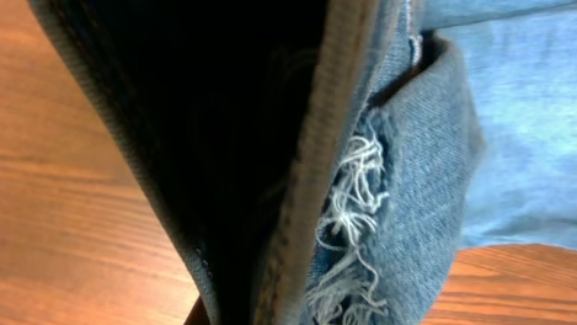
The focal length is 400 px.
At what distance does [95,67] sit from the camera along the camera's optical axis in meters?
0.07

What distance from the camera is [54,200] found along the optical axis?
1.059ft

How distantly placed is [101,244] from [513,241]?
35.3 centimetres

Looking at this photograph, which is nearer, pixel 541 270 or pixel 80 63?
pixel 80 63

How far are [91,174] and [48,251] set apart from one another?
87 mm

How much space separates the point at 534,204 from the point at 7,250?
448mm

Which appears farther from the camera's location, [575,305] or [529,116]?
[575,305]

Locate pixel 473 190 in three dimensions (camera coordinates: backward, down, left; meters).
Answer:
(-0.322, 0.022, -0.143)

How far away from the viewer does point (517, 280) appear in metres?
0.36

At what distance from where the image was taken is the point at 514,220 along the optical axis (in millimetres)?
337

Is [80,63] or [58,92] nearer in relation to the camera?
[80,63]

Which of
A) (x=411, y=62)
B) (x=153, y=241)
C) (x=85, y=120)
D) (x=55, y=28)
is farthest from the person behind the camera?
(x=153, y=241)

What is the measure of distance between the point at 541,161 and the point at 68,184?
1.248 ft

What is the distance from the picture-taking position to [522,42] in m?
0.29

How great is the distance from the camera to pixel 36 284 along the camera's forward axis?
13.55 inches

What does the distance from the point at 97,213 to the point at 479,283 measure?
1.110 feet

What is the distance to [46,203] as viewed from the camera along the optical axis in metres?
0.32

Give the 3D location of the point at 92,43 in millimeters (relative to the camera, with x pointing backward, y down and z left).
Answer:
(-68, -21, 35)

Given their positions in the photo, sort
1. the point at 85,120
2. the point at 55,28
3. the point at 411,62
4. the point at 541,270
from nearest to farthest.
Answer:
the point at 55,28 → the point at 411,62 → the point at 85,120 → the point at 541,270

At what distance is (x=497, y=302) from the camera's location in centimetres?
36.9

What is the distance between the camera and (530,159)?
0.32 metres

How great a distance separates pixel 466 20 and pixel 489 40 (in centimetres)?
2.1

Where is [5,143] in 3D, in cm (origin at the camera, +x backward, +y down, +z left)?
(-30.7, -1.6, 23.1)
